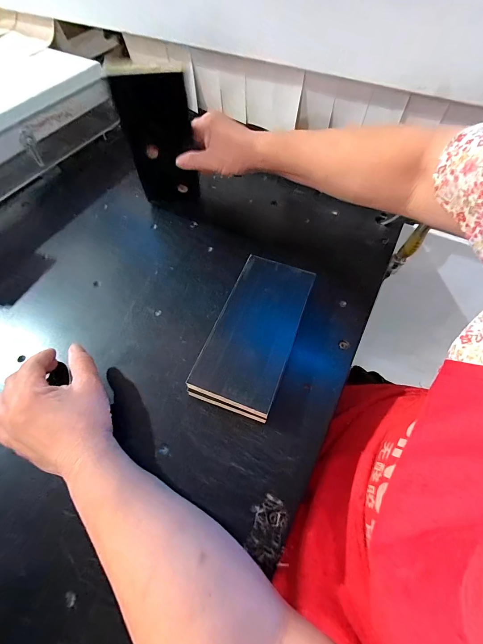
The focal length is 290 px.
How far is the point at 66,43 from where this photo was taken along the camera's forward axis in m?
0.584

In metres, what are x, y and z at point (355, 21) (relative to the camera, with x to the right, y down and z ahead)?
(0.126, -0.333, 0.319)

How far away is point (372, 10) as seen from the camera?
1.002 ft

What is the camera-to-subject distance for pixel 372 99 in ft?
1.322

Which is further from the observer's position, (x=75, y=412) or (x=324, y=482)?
(x=324, y=482)

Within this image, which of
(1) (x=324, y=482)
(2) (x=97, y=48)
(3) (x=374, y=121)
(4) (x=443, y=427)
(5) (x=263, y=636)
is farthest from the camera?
(2) (x=97, y=48)

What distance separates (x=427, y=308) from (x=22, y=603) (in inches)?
27.61

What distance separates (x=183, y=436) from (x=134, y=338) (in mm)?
136

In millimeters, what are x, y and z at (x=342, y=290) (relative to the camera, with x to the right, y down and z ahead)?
(140, -43, 399)

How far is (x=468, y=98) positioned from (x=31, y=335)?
599 millimetres

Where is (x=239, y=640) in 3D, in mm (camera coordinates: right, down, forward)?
(-1, 194, 175)

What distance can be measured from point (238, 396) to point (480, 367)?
0.648 ft

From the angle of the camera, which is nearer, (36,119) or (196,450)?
(196,450)

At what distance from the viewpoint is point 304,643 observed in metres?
0.179

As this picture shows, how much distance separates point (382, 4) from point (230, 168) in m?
0.222

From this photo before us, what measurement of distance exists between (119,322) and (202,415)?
0.537 ft

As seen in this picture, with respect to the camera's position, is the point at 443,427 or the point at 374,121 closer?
the point at 443,427

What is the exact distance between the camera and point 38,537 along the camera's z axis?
26.2cm

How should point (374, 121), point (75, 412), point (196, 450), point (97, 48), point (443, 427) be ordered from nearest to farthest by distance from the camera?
point (443, 427), point (75, 412), point (196, 450), point (374, 121), point (97, 48)

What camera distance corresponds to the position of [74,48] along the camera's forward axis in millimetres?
587

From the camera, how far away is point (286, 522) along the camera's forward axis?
0.867ft

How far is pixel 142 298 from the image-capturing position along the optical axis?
1.280 ft

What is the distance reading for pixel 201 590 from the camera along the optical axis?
19.0 cm
